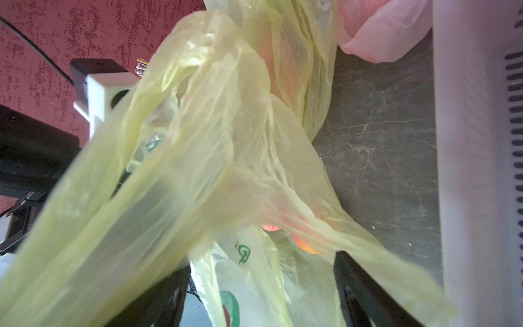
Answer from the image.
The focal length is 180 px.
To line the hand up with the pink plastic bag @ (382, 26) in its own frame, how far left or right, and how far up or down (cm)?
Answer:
right: 11.7 centimeters / up: 11.6 centimeters
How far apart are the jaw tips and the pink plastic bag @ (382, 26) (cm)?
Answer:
22.2 centimeters
